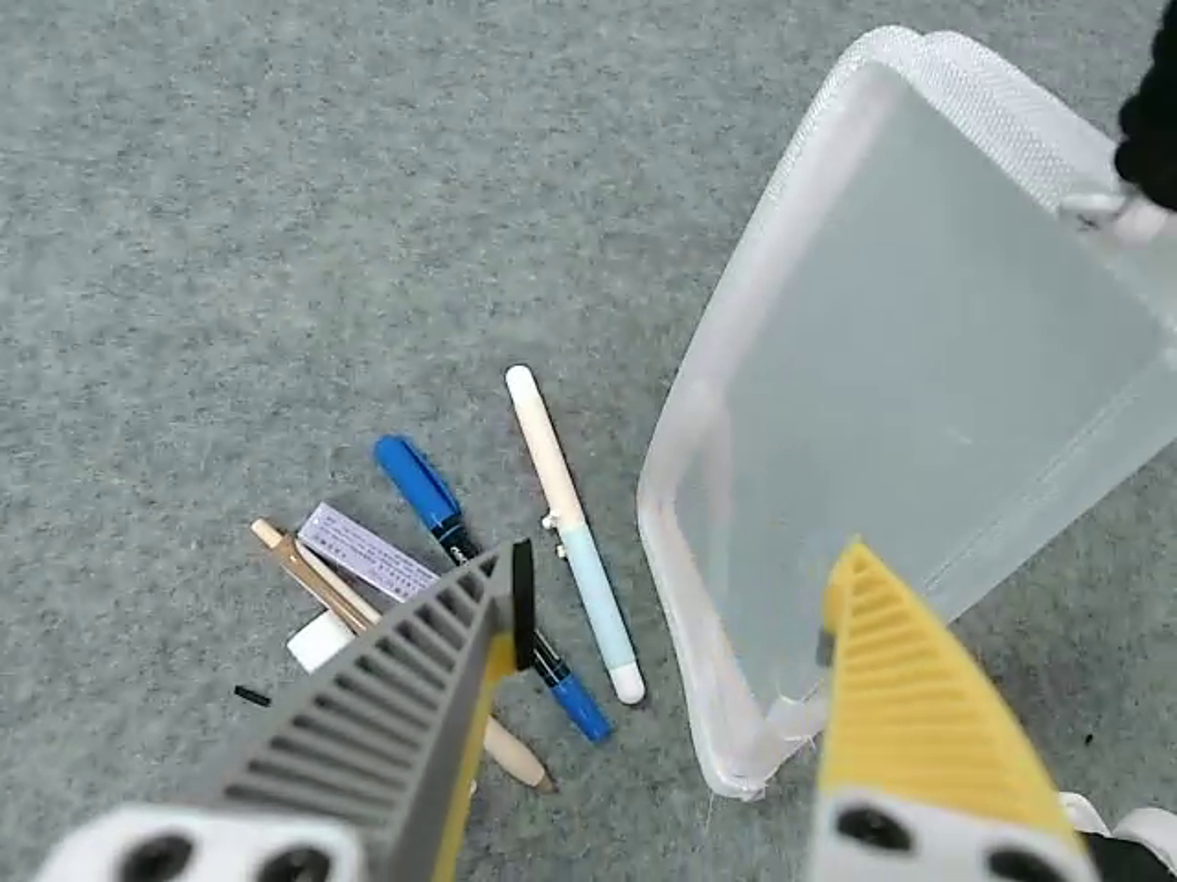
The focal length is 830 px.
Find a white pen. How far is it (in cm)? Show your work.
Position in the image: (565, 515)
Edge pixels: (509, 368), (631, 703)
Apparent size = √((631 − 509)² + (703 − 368)²) = 357 px
Real size ≈ 14.2 cm
Distance from the camera = focal length × real size / apparent size = 830 × 14.2 / 357 = 33.0 cm
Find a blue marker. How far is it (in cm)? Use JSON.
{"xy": [407, 467], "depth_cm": 32.1}
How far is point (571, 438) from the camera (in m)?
0.35
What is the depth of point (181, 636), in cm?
29.1
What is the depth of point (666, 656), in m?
0.33
